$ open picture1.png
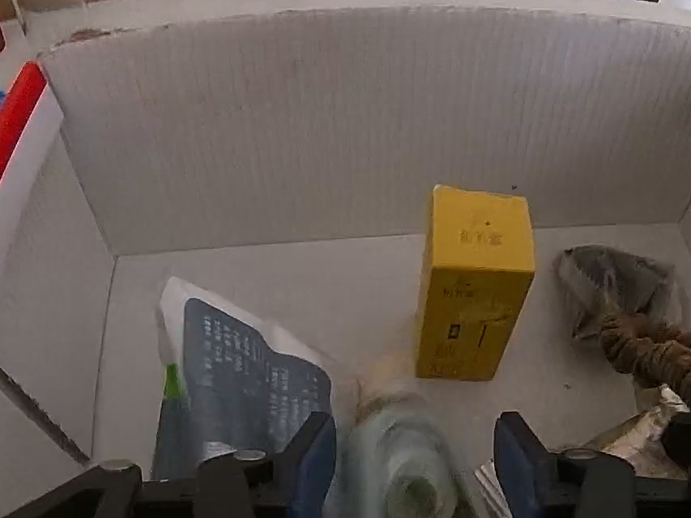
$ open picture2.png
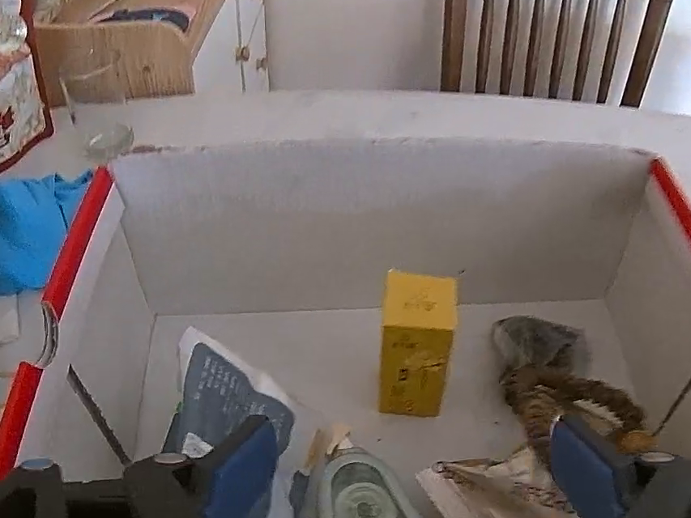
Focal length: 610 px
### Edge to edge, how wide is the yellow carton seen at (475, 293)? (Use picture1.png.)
Approx. 3.3 cm.

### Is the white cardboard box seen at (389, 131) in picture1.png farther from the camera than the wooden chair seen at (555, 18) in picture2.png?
Nope.

